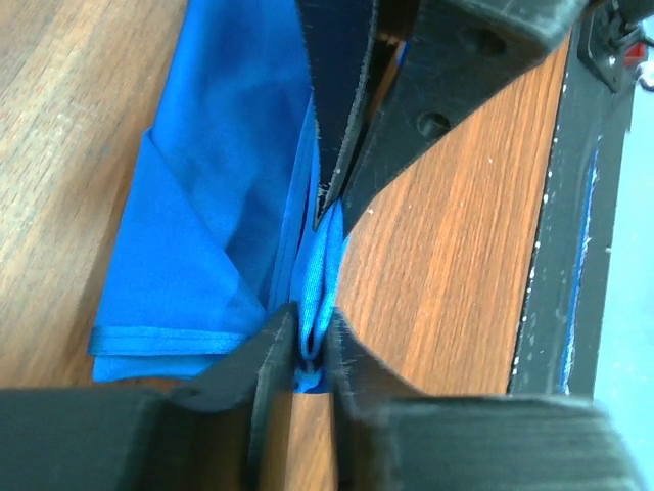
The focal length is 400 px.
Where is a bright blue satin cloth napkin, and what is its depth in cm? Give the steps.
Pixel: (219, 246)
Edges: (133, 181), (341, 213)
Size in the image = sqrt((341 - 133)^2 + (213 - 181)^2) = 210 px
Actual size ≈ 7.9 cm
Distance from the camera = focal length * actual size / size in the image = 400 * 7.9 / 210 = 15.0 cm
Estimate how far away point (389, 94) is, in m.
0.095
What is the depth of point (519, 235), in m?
0.299
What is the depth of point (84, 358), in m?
0.140
